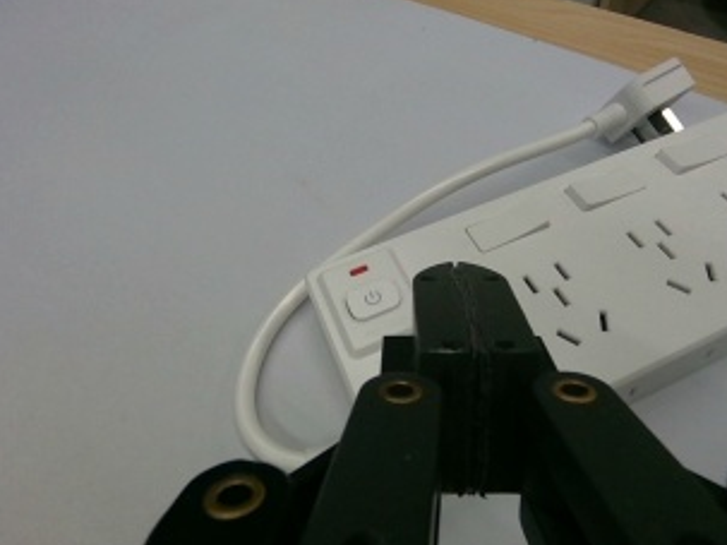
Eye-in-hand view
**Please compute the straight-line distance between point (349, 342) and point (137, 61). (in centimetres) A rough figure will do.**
28 centimetres.

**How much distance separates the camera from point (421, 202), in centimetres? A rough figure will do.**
21 centimetres.

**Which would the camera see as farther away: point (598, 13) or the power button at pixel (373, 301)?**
Point (598, 13).

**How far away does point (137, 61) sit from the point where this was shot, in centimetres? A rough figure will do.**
36 centimetres.

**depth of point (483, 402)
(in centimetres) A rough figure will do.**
8 centimetres.

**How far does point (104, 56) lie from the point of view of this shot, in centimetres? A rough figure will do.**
37 centimetres.

